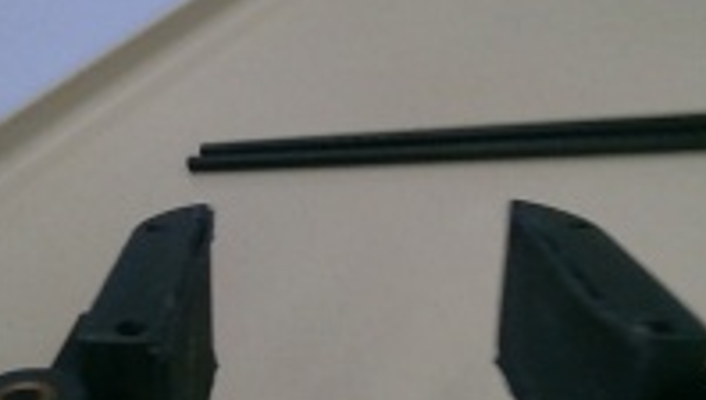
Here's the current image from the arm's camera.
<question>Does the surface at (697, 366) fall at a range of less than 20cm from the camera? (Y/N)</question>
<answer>Y.</answer>
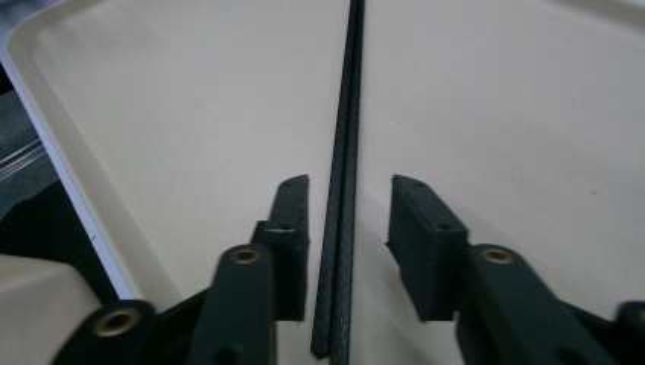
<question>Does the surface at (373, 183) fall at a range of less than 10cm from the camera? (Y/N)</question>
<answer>N.</answer>
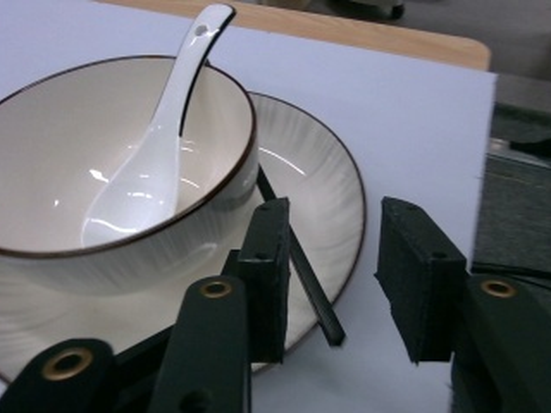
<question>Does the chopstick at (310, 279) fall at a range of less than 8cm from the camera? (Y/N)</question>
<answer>N.</answer>
